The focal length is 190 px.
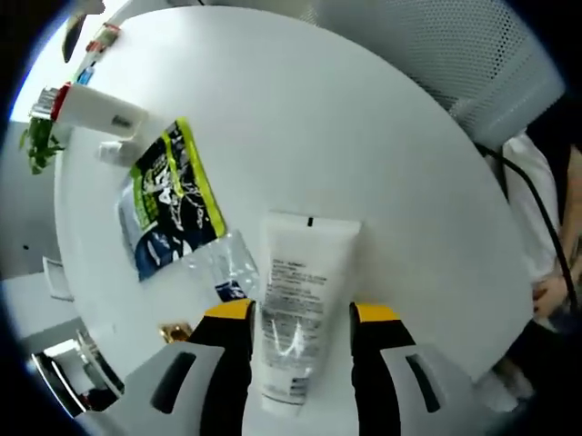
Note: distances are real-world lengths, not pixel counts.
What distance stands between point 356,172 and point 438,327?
0.143m

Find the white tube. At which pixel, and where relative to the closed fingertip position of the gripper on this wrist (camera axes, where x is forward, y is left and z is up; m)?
(293, 310), offset (-0.013, -0.001, -0.007)

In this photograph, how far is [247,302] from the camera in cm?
10.3

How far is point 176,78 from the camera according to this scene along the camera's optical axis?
0.477 feet

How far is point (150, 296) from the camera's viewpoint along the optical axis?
0.163m

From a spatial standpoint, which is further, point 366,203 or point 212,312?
point 366,203

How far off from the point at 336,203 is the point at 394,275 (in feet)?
0.206

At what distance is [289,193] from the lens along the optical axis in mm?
126

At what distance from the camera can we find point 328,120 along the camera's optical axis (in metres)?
0.118

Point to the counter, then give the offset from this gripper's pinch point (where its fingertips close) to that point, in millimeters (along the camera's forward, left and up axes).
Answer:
[364,136], offset (-10, -48, 104)

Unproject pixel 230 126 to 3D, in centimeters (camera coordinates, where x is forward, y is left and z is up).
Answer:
(13.3, 5.1, 7.1)

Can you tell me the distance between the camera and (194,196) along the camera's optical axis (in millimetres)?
140

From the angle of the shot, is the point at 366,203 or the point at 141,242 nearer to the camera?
the point at 366,203

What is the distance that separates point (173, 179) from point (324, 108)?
13.6 centimetres

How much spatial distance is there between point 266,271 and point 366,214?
0.239 ft

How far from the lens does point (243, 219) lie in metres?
0.133

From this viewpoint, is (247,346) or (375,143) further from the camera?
(375,143)

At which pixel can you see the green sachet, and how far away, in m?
(172, 195), 0.144 m

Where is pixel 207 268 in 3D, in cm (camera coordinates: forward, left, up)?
(14.1, 7.1, -4.1)

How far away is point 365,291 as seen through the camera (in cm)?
11.9
